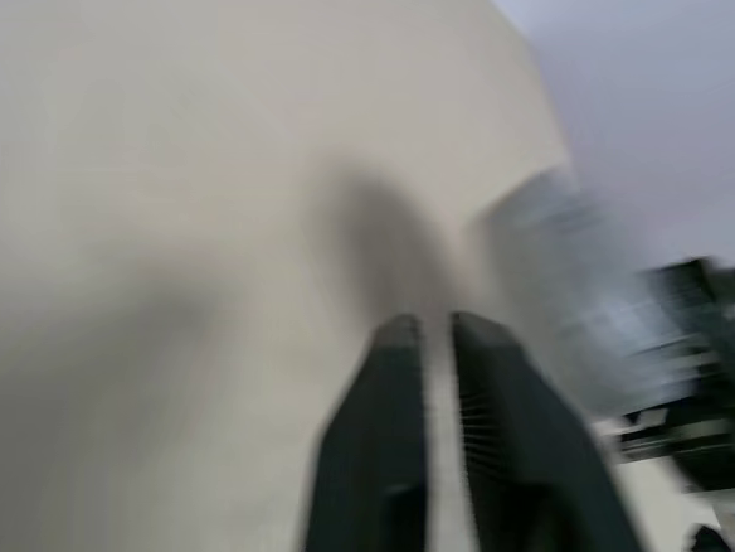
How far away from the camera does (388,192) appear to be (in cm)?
26.3

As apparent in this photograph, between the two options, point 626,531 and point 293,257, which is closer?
point 626,531

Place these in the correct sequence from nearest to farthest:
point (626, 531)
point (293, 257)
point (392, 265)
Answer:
point (626, 531) < point (293, 257) < point (392, 265)

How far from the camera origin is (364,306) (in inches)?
8.45

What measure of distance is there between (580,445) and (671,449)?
0.556ft

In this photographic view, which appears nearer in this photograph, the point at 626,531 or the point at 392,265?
the point at 626,531

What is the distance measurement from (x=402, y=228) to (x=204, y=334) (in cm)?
13.7

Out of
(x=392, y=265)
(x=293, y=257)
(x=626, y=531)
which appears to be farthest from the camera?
(x=392, y=265)

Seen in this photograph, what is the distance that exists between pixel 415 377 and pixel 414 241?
197mm

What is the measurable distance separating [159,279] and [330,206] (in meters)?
0.096

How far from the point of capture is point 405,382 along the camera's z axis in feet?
0.234

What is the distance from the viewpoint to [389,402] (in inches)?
2.68

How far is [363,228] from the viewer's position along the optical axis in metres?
0.235

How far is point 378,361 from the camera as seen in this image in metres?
0.076

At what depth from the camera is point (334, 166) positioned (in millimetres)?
236

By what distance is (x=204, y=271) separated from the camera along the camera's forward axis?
0.513 feet

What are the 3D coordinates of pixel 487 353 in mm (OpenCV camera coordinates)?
(19, 12, 76)

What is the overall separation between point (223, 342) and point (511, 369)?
0.102 m

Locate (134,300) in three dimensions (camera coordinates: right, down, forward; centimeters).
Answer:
(-6.3, 0.7, 13.5)

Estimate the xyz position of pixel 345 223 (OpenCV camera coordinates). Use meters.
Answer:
(-0.010, -0.024, 0.226)

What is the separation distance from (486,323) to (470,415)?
1.8 cm

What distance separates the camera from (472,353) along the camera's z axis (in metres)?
0.078
